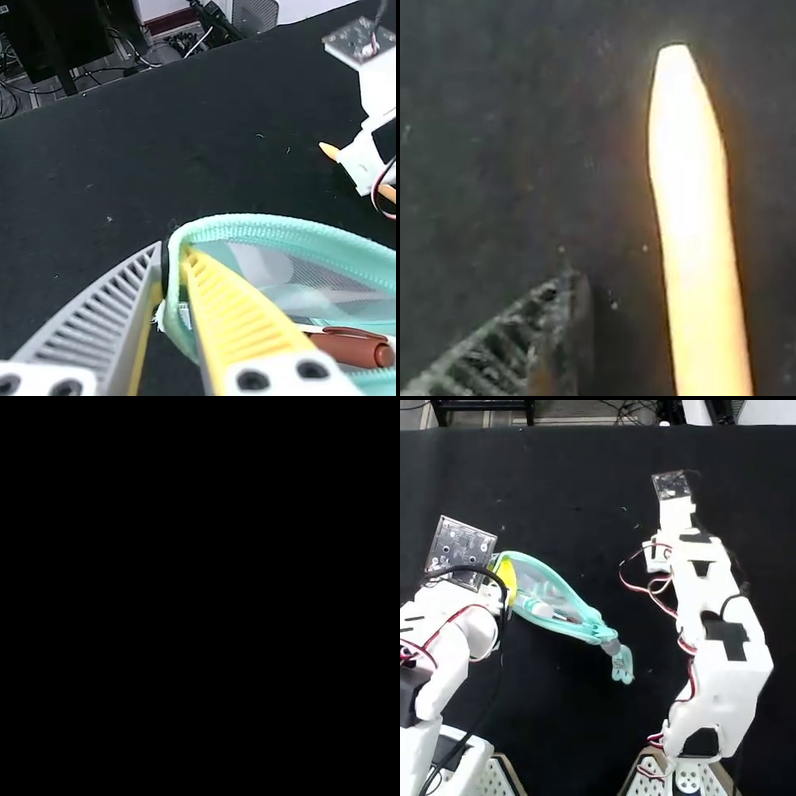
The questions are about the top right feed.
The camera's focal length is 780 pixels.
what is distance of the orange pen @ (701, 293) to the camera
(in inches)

4.5 in

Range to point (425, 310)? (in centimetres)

12.7 cm

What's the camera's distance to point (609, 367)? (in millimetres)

127 mm

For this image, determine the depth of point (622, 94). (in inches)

4.9 in

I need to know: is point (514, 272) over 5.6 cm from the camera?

yes

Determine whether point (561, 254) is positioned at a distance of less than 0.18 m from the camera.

yes

